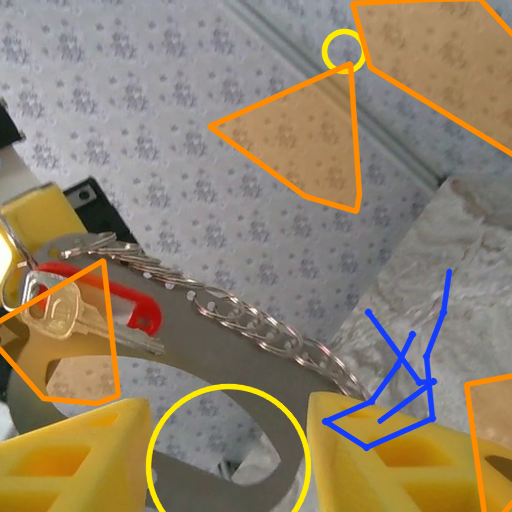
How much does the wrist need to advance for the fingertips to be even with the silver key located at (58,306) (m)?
Approx. 0.051 metres.
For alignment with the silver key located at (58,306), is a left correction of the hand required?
Yes.
